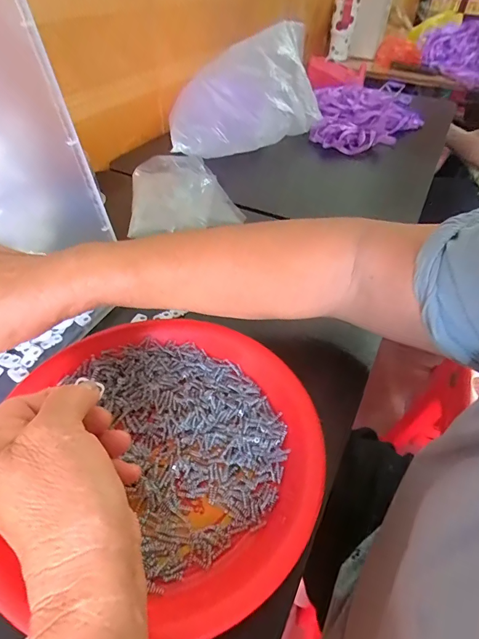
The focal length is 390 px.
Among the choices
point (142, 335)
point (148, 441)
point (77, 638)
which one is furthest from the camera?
point (142, 335)

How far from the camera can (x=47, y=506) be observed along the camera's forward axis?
167mm

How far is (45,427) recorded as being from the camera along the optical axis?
7.30 inches

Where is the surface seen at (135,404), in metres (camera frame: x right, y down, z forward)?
(-0.083, 0.067, 0.308)

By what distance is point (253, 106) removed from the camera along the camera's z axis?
649 mm

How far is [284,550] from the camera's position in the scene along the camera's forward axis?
9.16 inches

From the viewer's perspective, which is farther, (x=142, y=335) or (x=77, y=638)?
(x=142, y=335)

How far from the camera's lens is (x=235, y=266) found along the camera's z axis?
290 mm

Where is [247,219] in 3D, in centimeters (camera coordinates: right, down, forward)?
(1.0, -13.6, 52.6)

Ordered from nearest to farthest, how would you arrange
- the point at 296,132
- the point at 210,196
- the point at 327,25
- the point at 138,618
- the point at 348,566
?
the point at 138,618
the point at 348,566
the point at 210,196
the point at 296,132
the point at 327,25

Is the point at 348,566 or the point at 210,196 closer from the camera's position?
the point at 348,566

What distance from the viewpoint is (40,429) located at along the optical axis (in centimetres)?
18.4

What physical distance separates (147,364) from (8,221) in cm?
23.4

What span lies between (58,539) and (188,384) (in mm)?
170

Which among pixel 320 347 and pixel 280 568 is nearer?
pixel 280 568

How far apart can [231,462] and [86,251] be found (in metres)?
0.183

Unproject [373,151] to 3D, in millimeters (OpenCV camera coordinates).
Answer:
(258, -323, 745)

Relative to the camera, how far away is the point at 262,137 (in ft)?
2.236

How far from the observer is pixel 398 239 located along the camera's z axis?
0.286 meters

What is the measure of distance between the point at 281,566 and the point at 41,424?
15.6 cm

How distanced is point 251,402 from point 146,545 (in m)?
0.122

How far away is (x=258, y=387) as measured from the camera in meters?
0.322

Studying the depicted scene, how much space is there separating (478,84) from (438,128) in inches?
22.33
